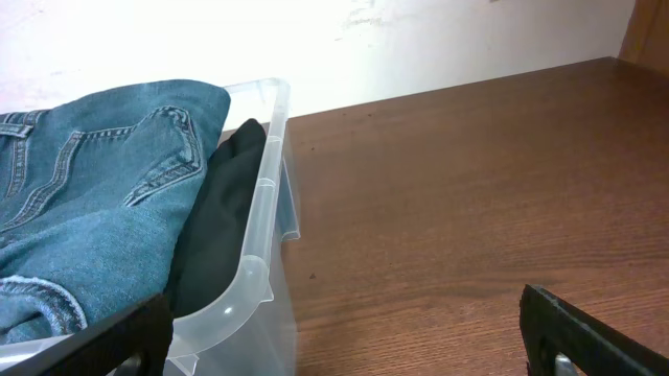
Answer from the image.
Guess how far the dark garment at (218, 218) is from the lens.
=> 0.206 m
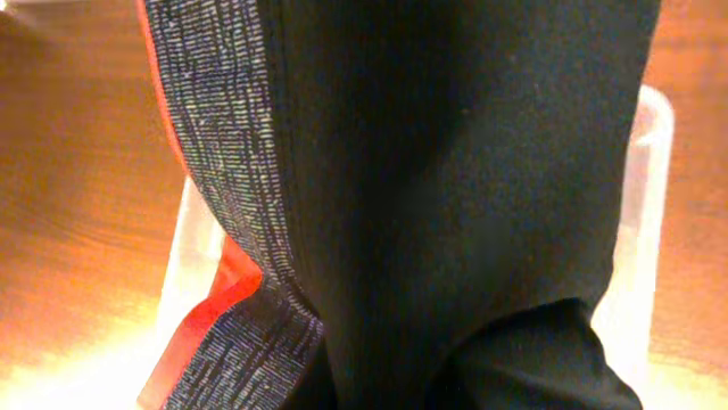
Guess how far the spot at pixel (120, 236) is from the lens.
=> 0.560 m
